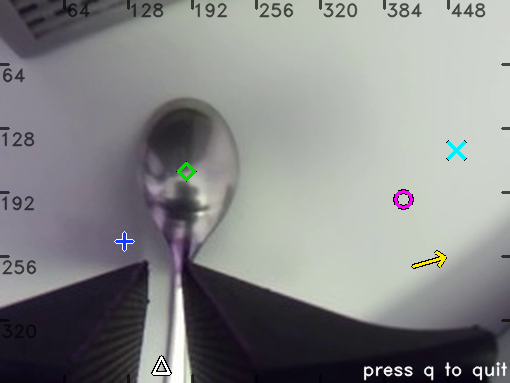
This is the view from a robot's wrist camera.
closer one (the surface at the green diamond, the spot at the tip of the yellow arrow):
surface at the green diamond
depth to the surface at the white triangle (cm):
12.2
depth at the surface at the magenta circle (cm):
14.2
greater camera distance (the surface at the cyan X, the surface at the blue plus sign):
surface at the cyan X
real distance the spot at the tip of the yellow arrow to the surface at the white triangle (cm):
10.4
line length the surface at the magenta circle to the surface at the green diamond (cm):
7.7
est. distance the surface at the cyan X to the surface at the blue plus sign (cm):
12.0
